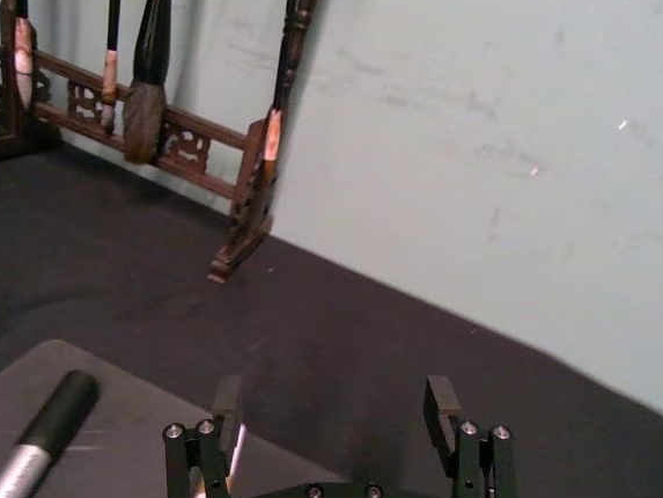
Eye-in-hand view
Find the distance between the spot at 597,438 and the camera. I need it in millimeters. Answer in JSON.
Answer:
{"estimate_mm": 344}
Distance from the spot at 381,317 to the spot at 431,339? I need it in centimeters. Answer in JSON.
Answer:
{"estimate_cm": 4.4}
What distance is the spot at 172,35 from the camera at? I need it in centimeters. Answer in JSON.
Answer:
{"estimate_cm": 39.2}
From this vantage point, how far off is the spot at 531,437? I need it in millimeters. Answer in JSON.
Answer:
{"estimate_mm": 324}
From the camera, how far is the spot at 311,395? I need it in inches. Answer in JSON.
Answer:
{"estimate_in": 11.7}
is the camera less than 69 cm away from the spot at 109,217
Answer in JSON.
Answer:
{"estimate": true}
